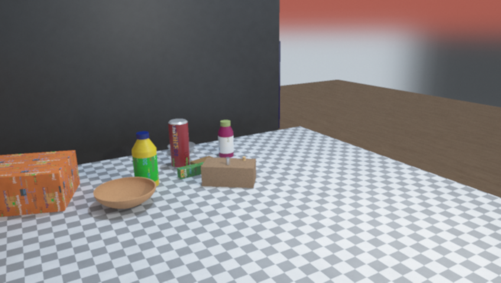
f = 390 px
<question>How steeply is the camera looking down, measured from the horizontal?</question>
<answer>Approximately 17 degrees.</answer>
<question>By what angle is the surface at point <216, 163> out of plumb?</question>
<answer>Approximately 90 degrees.</answer>
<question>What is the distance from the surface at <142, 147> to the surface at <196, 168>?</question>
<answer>Approximately 16 centimeters.</answer>
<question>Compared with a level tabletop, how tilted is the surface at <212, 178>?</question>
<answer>Approximately 90 degrees.</answer>
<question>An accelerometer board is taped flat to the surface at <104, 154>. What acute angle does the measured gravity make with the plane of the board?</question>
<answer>Approximately 0 degrees.</answer>
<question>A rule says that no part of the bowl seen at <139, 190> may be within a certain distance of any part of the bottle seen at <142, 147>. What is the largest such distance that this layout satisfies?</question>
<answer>Approximately 1 centimeter.</answer>
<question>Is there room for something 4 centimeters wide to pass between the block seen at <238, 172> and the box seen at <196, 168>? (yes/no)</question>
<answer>No.</answer>
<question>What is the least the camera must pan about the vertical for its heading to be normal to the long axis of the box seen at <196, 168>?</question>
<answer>Approximately 36 degrees.</answer>
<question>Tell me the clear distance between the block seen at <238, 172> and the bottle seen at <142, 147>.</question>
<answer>Approximately 11 centimeters.</answer>
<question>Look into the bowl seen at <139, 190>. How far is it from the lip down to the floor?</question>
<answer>Approximately 3 centimeters.</answer>
